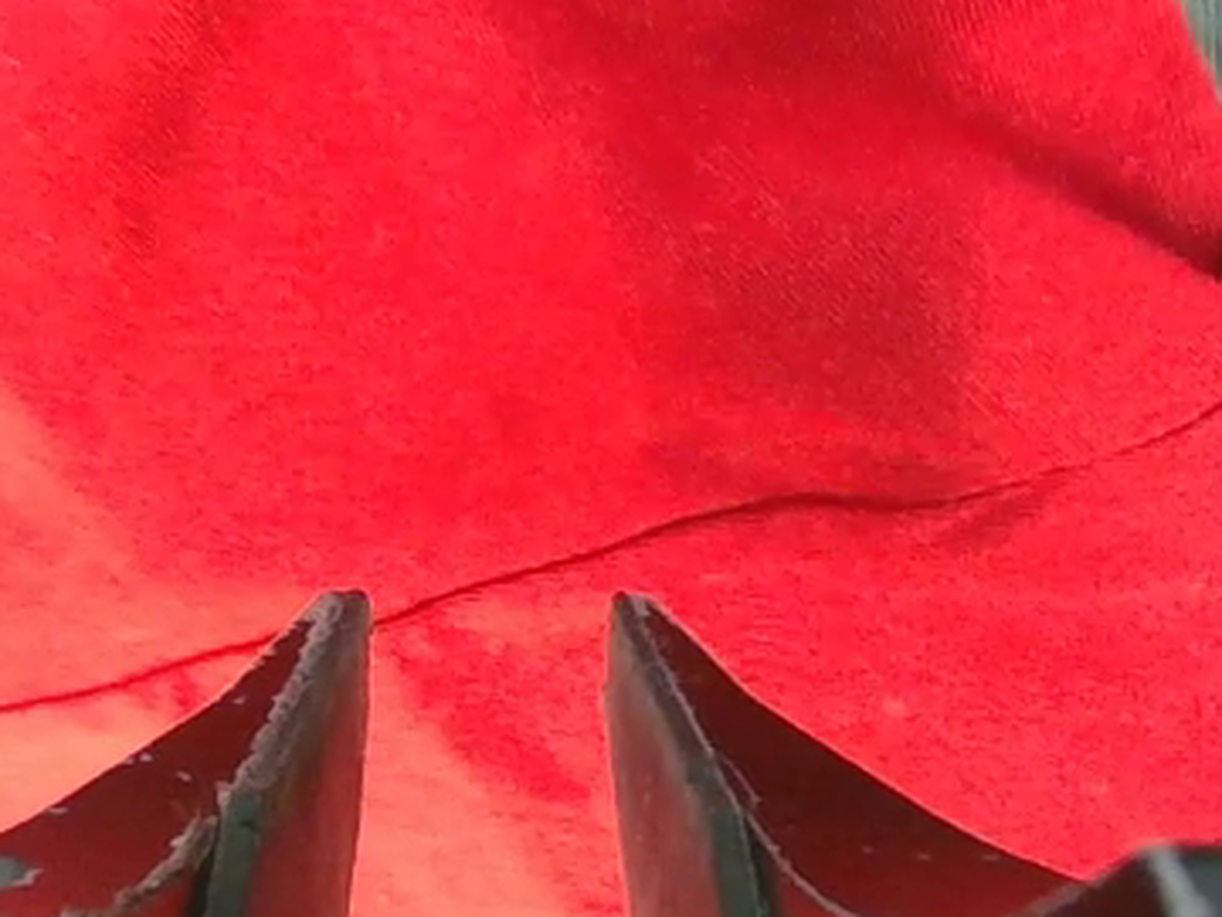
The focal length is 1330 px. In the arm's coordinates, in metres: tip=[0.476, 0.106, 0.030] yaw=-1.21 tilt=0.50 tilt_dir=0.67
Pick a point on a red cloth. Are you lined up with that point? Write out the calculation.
Red cloth: pixel (585, 117)
Where the gripper would land: (503, 557)
Offset right in the image ≈ 0.010 m
Offset up in the image ≈ 0.054 m
Image right, in the arm's axes = (cos(yaw), sin(yaw)) = (cos(-1.21), sin(-1.21)) = (0.353, -0.936)
Image up, in the arm's axes = (-sin(yaw), cos(yaw)) = (0.936, 0.353)
Move = offset right · image right + offset up · image up = 0.010 · (0.353, -0.936) + 0.054 · (0.936, 0.353) = (0.054, 0.010) m
Goal = tip + move = (0.476, 0.106) + (0.054, 0.010) = (0.530, 0.116) m
Length of the move = √(0.054² + 0.010²) = 0.055 m
Lined up (within 0.02 m)? 0.055 ≥ 0.02, so no
